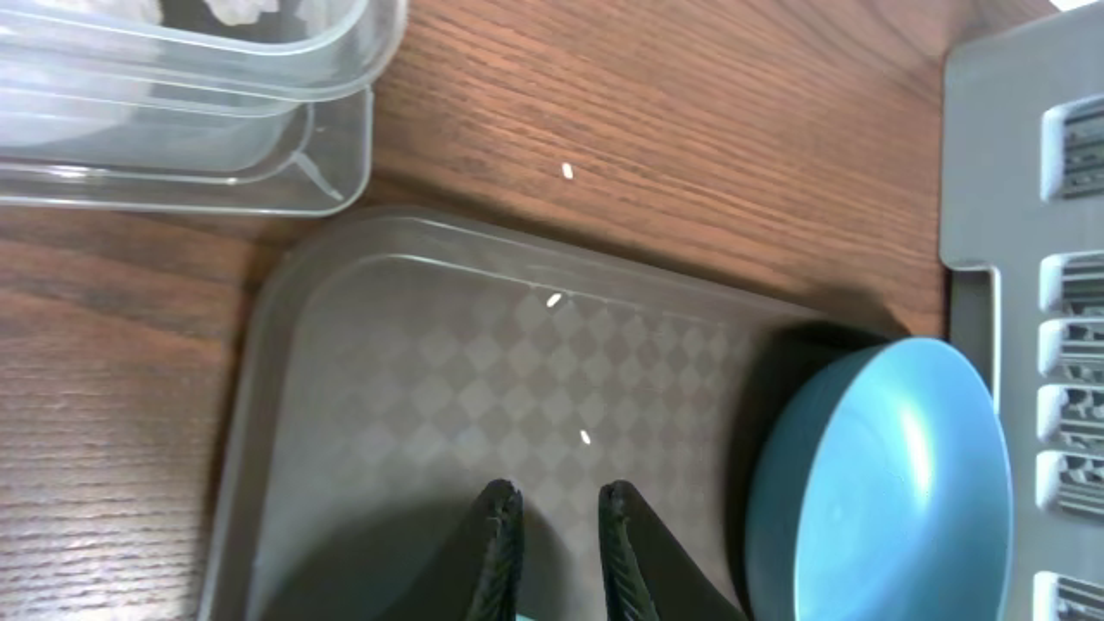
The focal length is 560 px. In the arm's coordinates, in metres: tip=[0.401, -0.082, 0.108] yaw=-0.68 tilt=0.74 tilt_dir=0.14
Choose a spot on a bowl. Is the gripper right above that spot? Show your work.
Bowl: at (880, 532)
Spot straight below the gripper: (378, 425)
Gap right in the picture ≈ 0.300 m
Gap up in the picture ≈ -0.085 m
Picture right, in the arm's axes = (cos(yaw), sin(yaw)) = (cos(-0.68), sin(-0.68)) = (0.778, -0.629)
Picture up, in the arm's axes = (-sin(yaw), cos(yaw)) = (0.629, 0.778)
Move = gap right × picture right + gap up × picture up = 0.300 × (0.778, -0.629) + (-0.085) × (0.629, 0.778) = (0.180, -0.255) m
New position = tip + move = (0.401, -0.082) + (0.180, -0.255) = (0.581, -0.337) m
Distance to move = √(0.180² + (-0.255)²) = 0.312 m
Lined up (within 0.02 m)? 0.312 ≥ 0.02, so no
